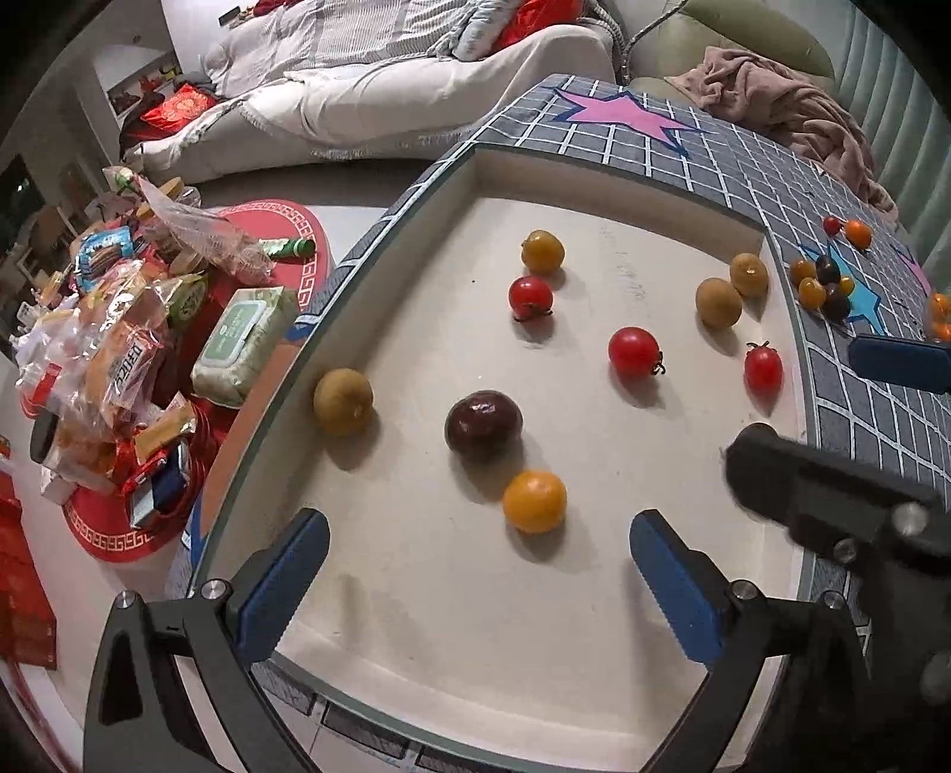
<question>Let's figure out how wide the orange tomato at (534, 501) is.
A: 2 centimeters
B: 5 centimeters</question>
<answer>A: 2 centimeters</answer>
<question>Let's figure out how wide the dark purple fruit at (483, 426) is. In cm, please. A rough figure will do.</question>
<answer>3 centimeters</answer>
<question>What is the Euclidean distance between the wet-wipe pack at (244, 339) and the white tray at (595, 684)?
A: 43 centimeters
B: 84 centimeters
C: 22 centimeters
D: 165 centimeters</question>
<answer>A: 43 centimeters</answer>
<question>distance from camera to the white tray at (595, 684)?
A: 10 centimeters
B: 36 centimeters
C: 19 centimeters</question>
<answer>A: 10 centimeters</answer>
<question>i need the depth for the orange tomato at (534, 501)
A: 11 centimeters
B: 6 centimeters
C: 20 centimeters</question>
<answer>A: 11 centimeters</answer>
<question>Order the wet-wipe pack at (244, 339) and the dark purple fruit at (483, 426) by distance to the camera: which is closest?
A: the wet-wipe pack
B: the dark purple fruit</question>
<answer>B: the dark purple fruit</answer>
